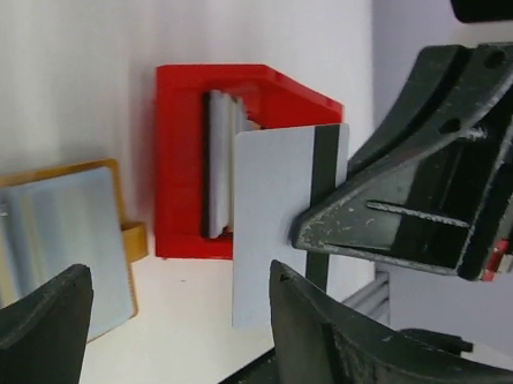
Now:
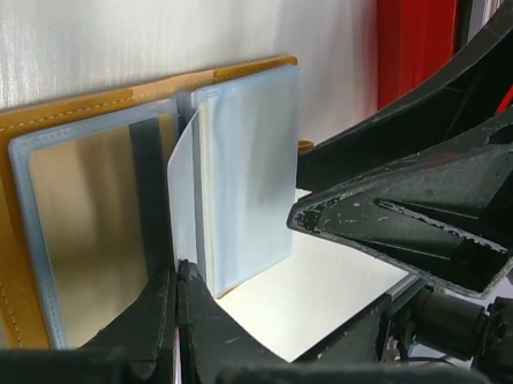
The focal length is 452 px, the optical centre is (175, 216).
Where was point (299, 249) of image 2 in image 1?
[158, 302]
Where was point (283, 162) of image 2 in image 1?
[106, 227]
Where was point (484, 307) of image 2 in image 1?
hidden
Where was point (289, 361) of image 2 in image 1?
on the gripper
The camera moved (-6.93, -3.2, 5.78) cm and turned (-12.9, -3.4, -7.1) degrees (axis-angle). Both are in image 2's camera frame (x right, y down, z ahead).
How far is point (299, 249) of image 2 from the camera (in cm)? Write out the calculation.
In image 1: (158, 302)
Lens distortion: small
With the camera's turn undone = (158, 302) rotated by (12.9, 3.4, 7.1) degrees = (181, 198)
Parallax in x = 181 − 299 = -118 px
Pixels from centre = 181 − 175 = 6 px
Depth = (focal length × move right − pixels from centre × move ahead) / parallax = (452 × (-6.93) − 6 × 5.78) / (-118) = (-3132.36 − 34.68) / (-118) = -3167.04 / (-118) = 26.8 cm
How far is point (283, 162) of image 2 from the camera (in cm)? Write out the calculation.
In image 1: (106, 227)
Lens distortion: small
With the camera's turn undone = (106, 227) rotated by (12.9, 3.4, 7.1) degrees = (138, 117)
Parallax in x = 138 − 283 = -145 px
Pixels from centre = 138 − 175 = -37 px
Depth = (focal length × move right − pixels from centre × move ahead) / parallax = (452 × (-6.93) − (-37) × 5.78) / (-145) = (-3132.36 − (-213.86)) / (-145) = -2918.5 / (-145) = 20.1 cm
